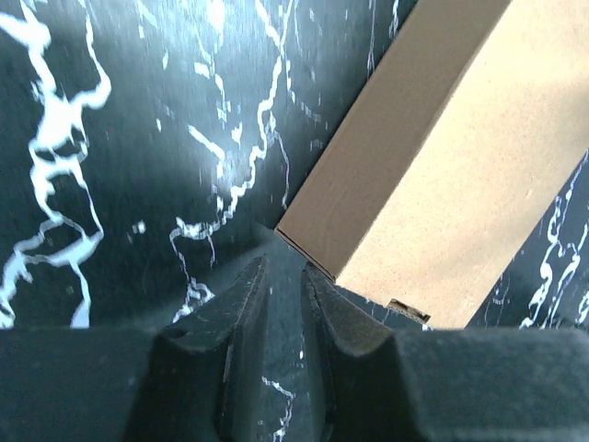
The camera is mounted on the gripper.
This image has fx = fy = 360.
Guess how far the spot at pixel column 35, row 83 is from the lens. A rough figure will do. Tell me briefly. 11 cm.
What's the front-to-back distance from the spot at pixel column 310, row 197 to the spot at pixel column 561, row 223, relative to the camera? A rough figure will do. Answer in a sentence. The gap is 13 cm.
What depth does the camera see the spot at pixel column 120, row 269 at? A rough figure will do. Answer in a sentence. It's roughly 14 cm from the lens.
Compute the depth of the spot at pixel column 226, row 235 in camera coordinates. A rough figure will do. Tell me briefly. Somewhere near 16 cm.
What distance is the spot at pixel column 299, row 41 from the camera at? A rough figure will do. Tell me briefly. Somewhere near 14 cm.
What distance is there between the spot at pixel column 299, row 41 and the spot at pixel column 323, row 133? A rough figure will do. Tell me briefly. Somewhere around 4 cm.
